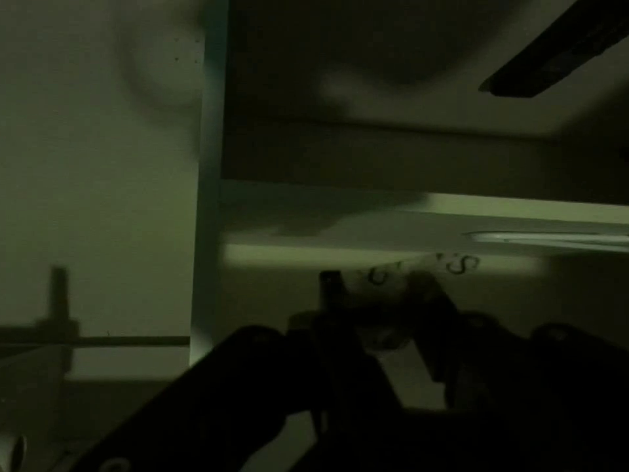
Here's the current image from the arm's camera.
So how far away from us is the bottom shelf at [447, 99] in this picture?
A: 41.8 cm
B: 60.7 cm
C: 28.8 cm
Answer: B
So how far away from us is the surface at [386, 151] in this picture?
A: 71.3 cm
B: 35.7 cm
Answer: A
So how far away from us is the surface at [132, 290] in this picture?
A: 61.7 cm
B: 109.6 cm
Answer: A
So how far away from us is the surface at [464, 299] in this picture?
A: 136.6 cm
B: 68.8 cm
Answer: B
